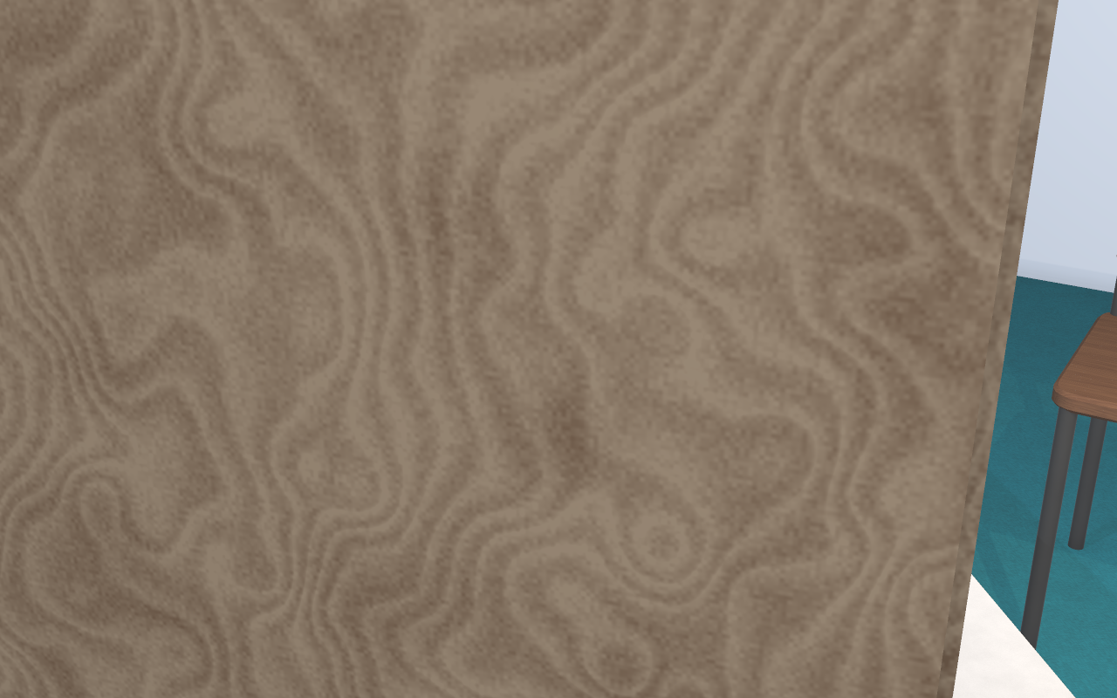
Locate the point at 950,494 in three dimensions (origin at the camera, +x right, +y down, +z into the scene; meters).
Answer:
(0.080, 0.030, 0.266)

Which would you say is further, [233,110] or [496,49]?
[233,110]

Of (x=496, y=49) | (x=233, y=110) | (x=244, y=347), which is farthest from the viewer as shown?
(x=244, y=347)

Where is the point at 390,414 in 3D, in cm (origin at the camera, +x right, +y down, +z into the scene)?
(-3.9, 1.5, 30.1)

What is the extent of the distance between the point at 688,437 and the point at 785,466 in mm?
21

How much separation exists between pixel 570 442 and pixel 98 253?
0.399ft

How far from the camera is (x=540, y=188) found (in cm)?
26.9

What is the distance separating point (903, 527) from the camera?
27.2cm

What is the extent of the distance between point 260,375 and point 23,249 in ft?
0.219

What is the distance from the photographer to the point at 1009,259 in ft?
0.819

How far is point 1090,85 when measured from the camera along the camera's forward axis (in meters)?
3.569

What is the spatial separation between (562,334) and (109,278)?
0.371 ft

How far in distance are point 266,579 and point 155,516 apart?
33 millimetres

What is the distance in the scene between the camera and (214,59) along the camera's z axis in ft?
0.923

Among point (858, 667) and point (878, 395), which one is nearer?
point (878, 395)

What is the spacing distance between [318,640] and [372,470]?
0.179 feet

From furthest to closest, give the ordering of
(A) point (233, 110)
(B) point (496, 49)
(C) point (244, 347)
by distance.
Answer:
1. (C) point (244, 347)
2. (A) point (233, 110)
3. (B) point (496, 49)

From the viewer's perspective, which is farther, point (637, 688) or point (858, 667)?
point (637, 688)

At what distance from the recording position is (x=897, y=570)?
27.6 cm

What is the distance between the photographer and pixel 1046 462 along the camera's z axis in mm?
2732

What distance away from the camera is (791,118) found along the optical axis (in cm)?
24.8

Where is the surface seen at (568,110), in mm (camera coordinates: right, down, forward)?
(2, -48, 261)

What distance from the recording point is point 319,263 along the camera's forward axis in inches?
11.49
